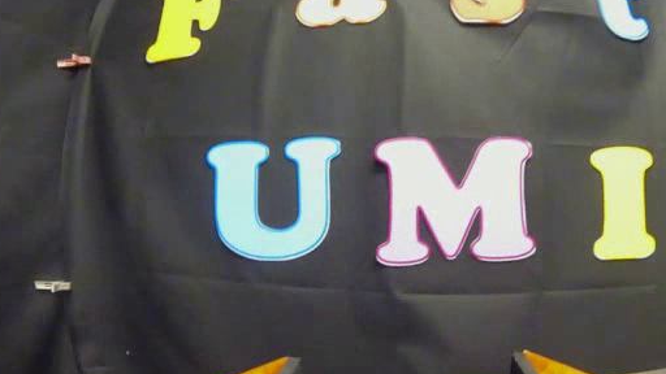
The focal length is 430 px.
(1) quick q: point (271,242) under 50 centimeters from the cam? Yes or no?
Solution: no
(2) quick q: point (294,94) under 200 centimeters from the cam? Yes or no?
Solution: yes
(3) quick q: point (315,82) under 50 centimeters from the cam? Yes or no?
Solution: no
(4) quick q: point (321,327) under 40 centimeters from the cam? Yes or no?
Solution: no
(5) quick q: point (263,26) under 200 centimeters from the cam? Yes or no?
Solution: yes
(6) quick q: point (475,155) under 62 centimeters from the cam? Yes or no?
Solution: no
